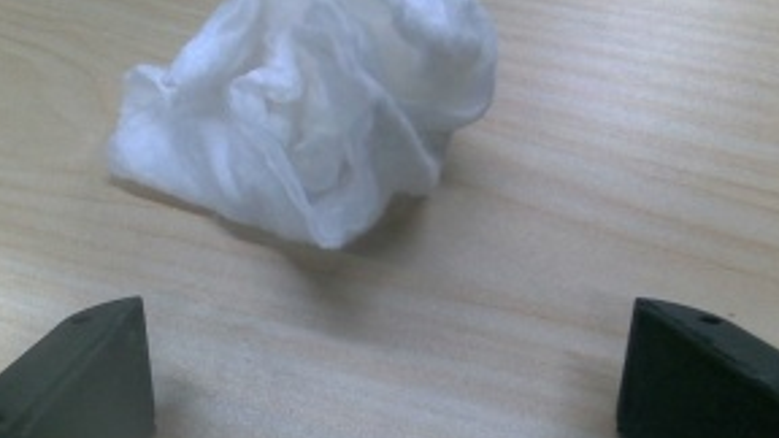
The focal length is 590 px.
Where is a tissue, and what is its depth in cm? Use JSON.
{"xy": [293, 123], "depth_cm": 10.7}
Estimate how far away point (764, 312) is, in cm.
11.4
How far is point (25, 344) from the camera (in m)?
0.109
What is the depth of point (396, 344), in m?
0.110
